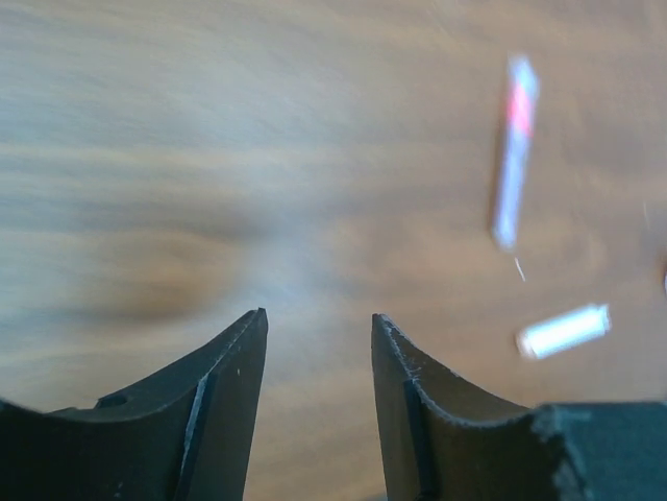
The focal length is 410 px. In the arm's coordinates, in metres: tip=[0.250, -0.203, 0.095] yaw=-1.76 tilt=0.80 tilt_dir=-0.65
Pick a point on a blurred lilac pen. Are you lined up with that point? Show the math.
Blurred lilac pen: at (514, 150)
Spot straight below the gripper: (260, 277)
Gap right in the image ≈ 0.178 m
Gap up in the image ≈ 0.076 m
Image right, in the arm's axes = (cos(yaw), sin(yaw)) = (cos(-1.76), sin(-1.76)) = (-0.188, -0.982)
Image up, in the arm's axes = (-sin(yaw), cos(yaw)) = (0.982, -0.188)
Move = gap right × image right + gap up × image up = 0.178 × (-0.188, -0.982) + 0.076 × (0.982, -0.188) = (0.041, -0.189) m
Goal = tip + move = (0.250, -0.203) + (0.041, -0.189) = (0.291, -0.392) m
Distance to move = √(0.041² + (-0.189)²) = 0.193 m
Lined up (within 0.02 m)? 0.193 ≥ 0.02, so no
